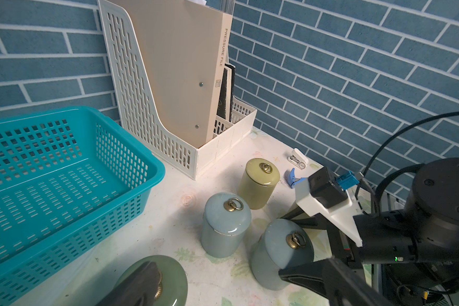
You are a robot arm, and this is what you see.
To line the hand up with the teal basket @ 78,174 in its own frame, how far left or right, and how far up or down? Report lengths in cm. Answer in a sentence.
In the gripper frame, pointing the fingers straight at the teal basket @ 78,174 calls for a shift of 34.1 centimeters to the left and 9.7 centimeters down.

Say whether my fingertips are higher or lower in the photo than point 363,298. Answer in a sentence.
The fingertips are higher in the photo.

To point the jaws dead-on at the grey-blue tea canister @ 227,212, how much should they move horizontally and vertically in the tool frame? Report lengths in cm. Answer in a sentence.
Aligning the claw with the grey-blue tea canister @ 227,212 in the gripper's own frame takes 2.0 centimeters to the left and 10.5 centimeters down.

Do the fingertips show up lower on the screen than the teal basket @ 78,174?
Yes.

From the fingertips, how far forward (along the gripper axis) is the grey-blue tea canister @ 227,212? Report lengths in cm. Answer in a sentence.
The gripper's remaining advance to be level with the grey-blue tea canister @ 227,212 is 15.5 centimeters.

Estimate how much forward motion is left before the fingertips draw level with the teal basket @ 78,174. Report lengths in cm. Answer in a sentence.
Only counting the approach direction, the teal basket @ 78,174 is forward of the fingertip plane by 25.7 centimeters.

